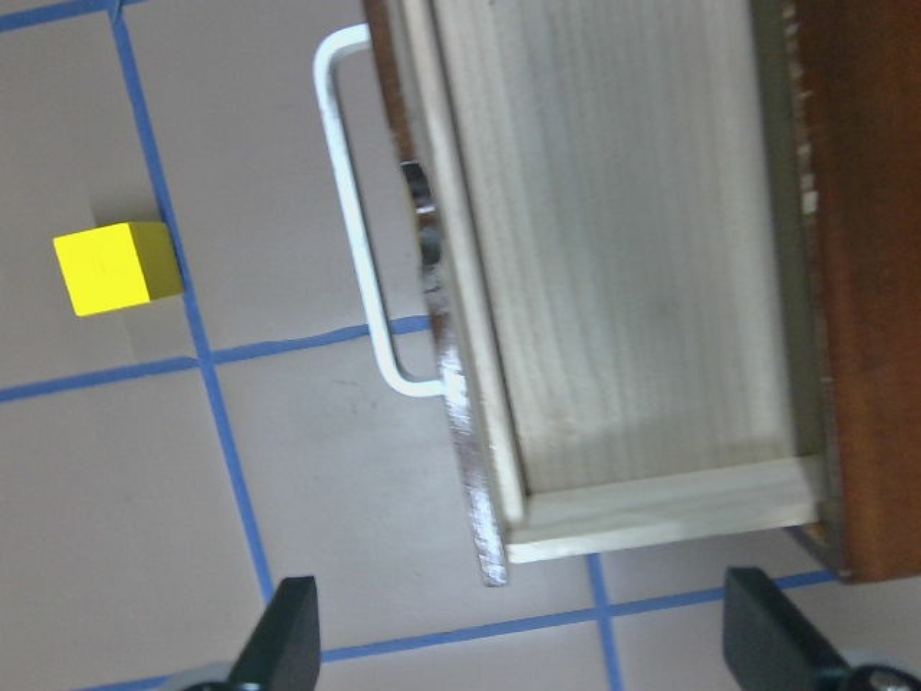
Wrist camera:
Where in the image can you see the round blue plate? Not visible.
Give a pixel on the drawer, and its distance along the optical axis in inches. <619, 288>, 13.1 inches
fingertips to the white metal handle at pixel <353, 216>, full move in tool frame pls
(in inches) Left 3.5 inches; up 4.4 inches; forward 11.6 inches.
